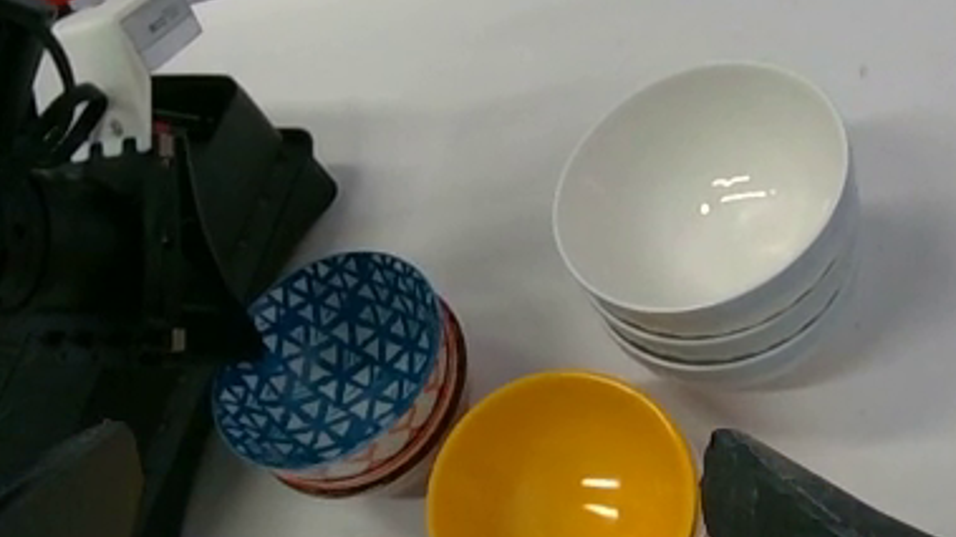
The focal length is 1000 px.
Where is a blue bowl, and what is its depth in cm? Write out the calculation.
Pixel: (346, 326)
Opposite edges: (222, 437), (430, 285)
Size in pixels = √((430 − 222)² + (437 − 285)²) = 258 px
Physical size ≈ 12.1 cm
Distance from the camera = focal length × physical size ÷ size in pixels = 1000 × 12.1 ÷ 258 = 46.9 cm
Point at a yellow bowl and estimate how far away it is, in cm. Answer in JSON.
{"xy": [566, 482], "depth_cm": 43.8}
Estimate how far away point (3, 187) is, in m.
0.35
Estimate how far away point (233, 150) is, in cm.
53.4
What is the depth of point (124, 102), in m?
0.39
